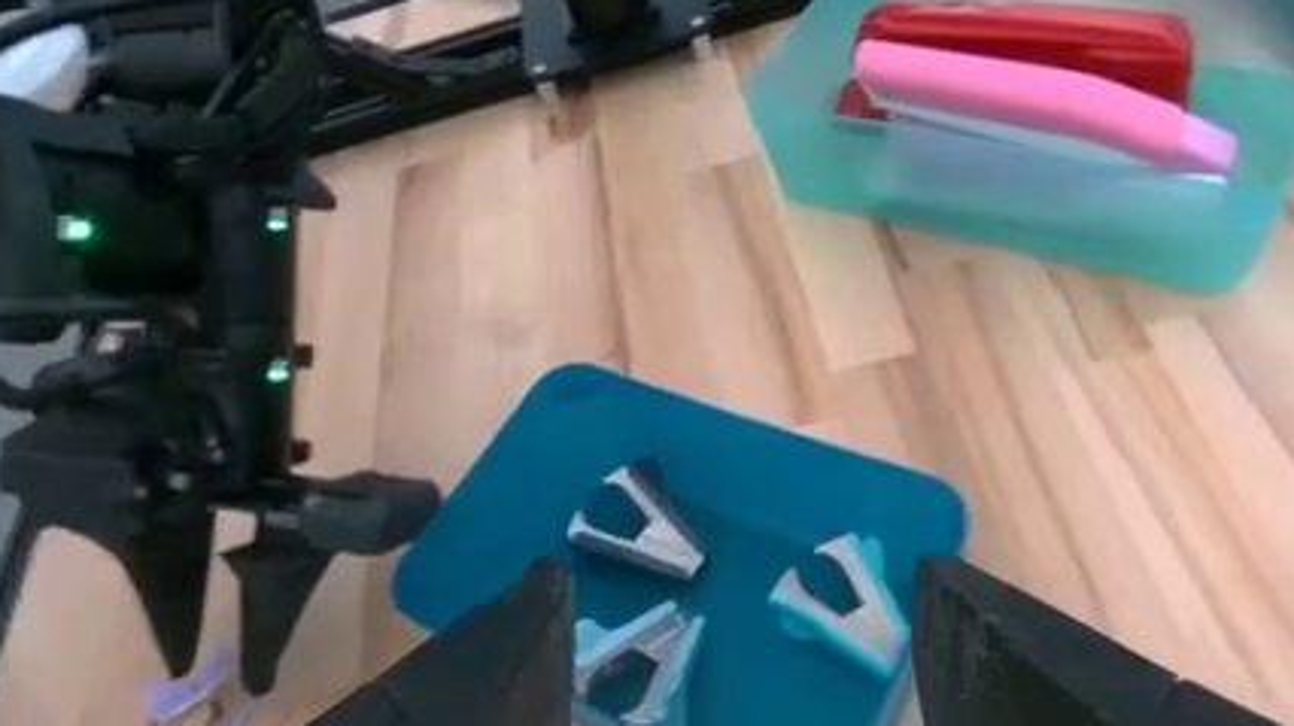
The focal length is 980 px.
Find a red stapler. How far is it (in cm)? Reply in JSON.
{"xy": [1125, 44], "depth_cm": 47.7}
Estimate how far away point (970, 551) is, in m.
0.390
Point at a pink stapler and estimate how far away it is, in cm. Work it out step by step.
Pixel: (961, 89)
Edges: (855, 71), (1237, 141)
Span in pixels = sqrt((1237 - 855)^2 + (141 - 71)^2) = 388 px
True span ≈ 17.3 cm
Distance = focal length * true span / span in pixels = 980 * 17.3 / 388 = 43.7 cm
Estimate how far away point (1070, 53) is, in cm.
48.3
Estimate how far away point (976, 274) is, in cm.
47.7
